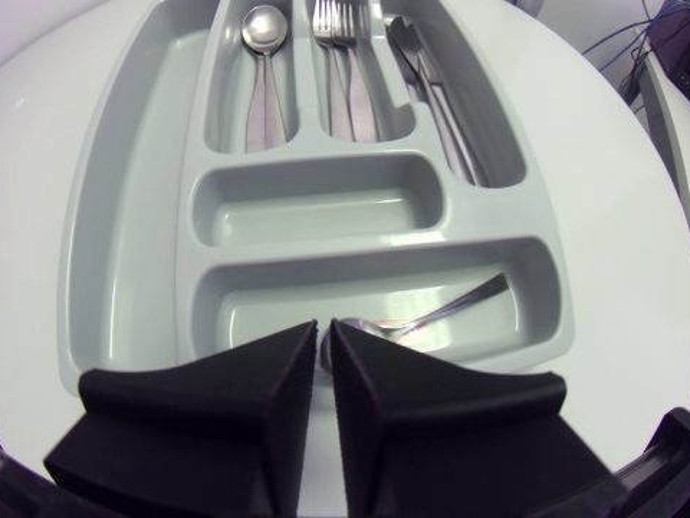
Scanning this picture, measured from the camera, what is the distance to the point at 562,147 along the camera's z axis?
9.21 inches

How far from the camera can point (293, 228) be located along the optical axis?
181mm

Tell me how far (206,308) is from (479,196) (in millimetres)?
150

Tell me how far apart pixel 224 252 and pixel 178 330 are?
0.042 m

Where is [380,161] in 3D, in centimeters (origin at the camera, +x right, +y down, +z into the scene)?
(1.9, -5.0, 16.5)

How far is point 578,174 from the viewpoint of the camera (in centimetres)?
22.5

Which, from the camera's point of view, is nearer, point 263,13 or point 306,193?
point 306,193

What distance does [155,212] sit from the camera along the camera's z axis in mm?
191

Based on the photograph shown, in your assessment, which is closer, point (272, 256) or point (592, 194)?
point (272, 256)

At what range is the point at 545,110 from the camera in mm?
250

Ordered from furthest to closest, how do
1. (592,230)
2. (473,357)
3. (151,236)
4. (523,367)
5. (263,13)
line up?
(263,13), (592,230), (151,236), (473,357), (523,367)

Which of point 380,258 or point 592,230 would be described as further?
point 592,230

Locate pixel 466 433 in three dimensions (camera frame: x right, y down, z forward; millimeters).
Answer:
(19, 26, 42)

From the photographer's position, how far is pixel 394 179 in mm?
178

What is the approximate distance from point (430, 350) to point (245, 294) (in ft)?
0.343

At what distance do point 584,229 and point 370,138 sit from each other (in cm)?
18.1

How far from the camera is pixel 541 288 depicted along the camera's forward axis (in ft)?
0.538

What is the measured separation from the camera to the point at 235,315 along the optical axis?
0.554 feet

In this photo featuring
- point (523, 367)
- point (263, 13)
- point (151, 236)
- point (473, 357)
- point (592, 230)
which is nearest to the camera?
point (523, 367)

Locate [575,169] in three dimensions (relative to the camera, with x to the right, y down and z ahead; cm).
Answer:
(20.3, -7.5, 22.6)

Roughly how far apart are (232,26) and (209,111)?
0.116 metres

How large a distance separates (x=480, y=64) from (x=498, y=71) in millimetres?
109

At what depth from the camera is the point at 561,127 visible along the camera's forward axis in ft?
0.798
